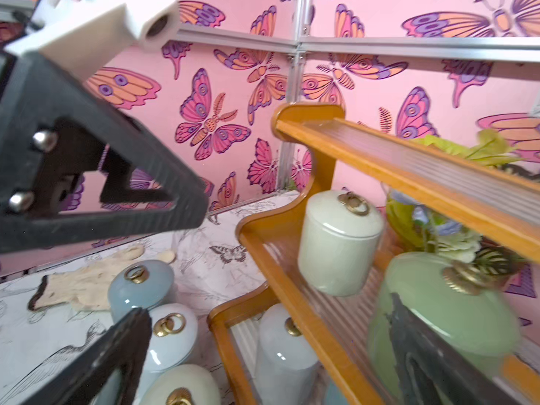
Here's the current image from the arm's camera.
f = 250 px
What is the distance that the fingertips are from the cream canister at <343, 223>?
Right now, the cream canister at <343, 223> is 0.144 meters from the gripper tips.
Right or left: which way to slide the gripper toward the sage green tea canister at <444, 289>?
Relative to the end effector, the sage green tea canister at <444, 289> falls on the right.
How far ahead of the fingertips is the sage green tea canister at <444, 289>, measured along the gripper's pointing direction?
Along the tool axis, the sage green tea canister at <444, 289> sits beyond the tool tip by 0.052 meters.
